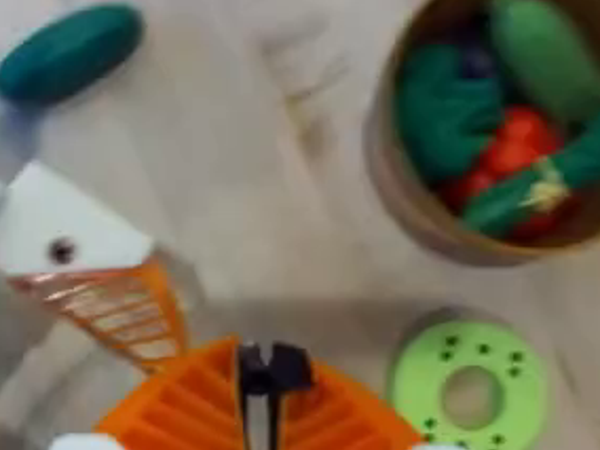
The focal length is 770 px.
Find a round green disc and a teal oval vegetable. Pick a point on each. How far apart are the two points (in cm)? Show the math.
Round green disc: pixel (457, 347), depth ≈ 43.5 cm
Teal oval vegetable: pixel (70, 53), depth ≈ 41.4 cm
Offset across the image ≈ 26.5 cm
Depth offset = 43.5 - 41.4 = 2.1 cm
Total distance = sqrt(offset across the image^2 + depth offset^2) = sqrt(26.5^2 + 2.1^2) = 26.6 cm
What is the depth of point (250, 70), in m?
0.45
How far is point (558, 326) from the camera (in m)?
0.46
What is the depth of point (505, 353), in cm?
43.6
